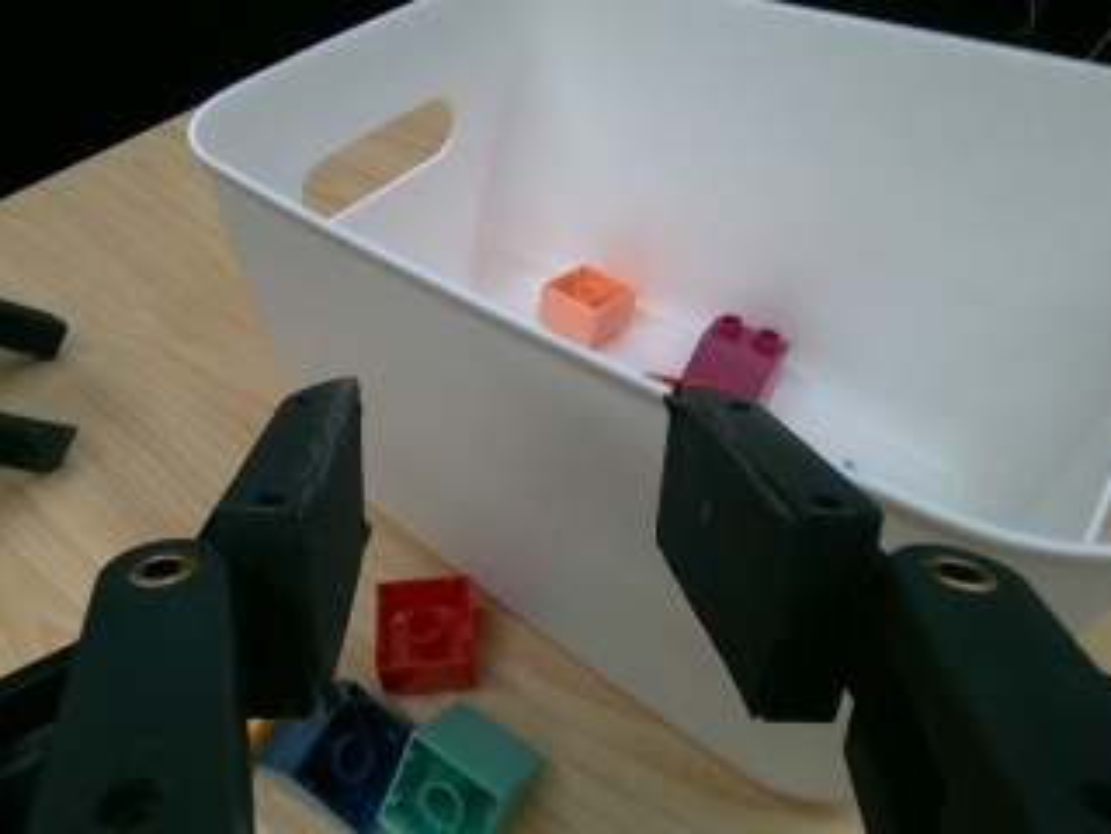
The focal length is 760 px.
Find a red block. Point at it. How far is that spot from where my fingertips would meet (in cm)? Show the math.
Where the fingertips would meet: pixel (512, 460), depth ≈ 11.2 cm
Red block: pixel (425, 606), depth ≈ 25.7 cm
Forward = object depth − fingertip depth = 25.7 − 11.2 = 14.5 cm
Right of the fingertips ≈ -1.8 cm
Down from the fingertips ≈ 5.8 cm
Straight-line distance = √(forward² + right² + down²) = √(14.5² + (-1.8)² + 5.8²) = 15.7 cm
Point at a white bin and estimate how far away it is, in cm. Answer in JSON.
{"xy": [897, 189], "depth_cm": 25.7}
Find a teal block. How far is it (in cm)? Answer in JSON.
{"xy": [466, 766], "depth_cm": 20.3}
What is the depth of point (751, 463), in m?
0.083
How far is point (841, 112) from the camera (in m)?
0.256
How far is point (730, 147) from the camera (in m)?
0.289
